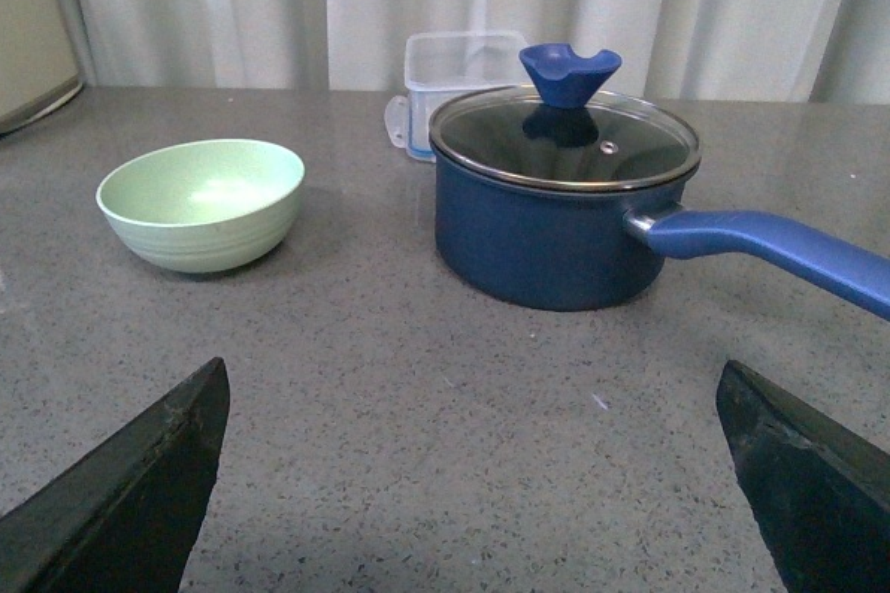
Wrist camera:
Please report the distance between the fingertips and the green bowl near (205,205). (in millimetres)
390 millimetres

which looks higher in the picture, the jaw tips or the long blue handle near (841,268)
The long blue handle near (841,268)

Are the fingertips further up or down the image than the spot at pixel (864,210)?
Down

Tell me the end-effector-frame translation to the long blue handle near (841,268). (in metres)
0.165 metres right / 0.059 metres down / 0.126 metres forward

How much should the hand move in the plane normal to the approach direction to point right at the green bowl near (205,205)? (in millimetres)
166 millimetres left / 132 millimetres down

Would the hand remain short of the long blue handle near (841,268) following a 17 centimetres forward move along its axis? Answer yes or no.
No

